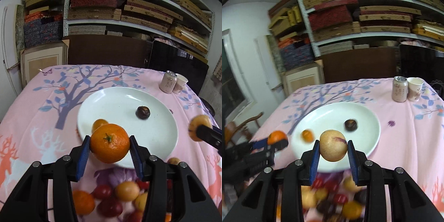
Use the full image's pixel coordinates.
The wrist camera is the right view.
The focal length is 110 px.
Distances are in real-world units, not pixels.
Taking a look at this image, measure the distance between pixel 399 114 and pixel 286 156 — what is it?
40.0 cm

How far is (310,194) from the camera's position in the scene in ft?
0.502

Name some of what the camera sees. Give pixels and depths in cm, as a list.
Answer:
- tan fruit [333,147]: 11.0 cm

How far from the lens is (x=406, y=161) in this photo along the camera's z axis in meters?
0.181

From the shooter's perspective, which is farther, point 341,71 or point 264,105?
point 264,105

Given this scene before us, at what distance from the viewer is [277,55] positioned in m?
1.267

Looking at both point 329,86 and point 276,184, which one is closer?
point 276,184

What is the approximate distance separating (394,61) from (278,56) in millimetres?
1544

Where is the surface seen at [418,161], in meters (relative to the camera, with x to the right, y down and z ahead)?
(0.202, 0.116, 0.162)

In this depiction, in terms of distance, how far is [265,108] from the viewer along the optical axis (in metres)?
1.208

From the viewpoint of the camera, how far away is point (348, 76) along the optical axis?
111.7 centimetres

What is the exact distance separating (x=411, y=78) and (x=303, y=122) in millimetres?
459

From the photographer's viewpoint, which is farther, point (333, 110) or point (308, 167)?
point (333, 110)

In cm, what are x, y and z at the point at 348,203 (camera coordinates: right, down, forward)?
(2.8, 16.6, 13.5)

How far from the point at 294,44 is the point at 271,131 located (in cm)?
133.7

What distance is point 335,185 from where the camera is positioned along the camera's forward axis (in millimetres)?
172

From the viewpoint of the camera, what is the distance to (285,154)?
0.291 m

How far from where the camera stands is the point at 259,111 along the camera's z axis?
1.118 meters
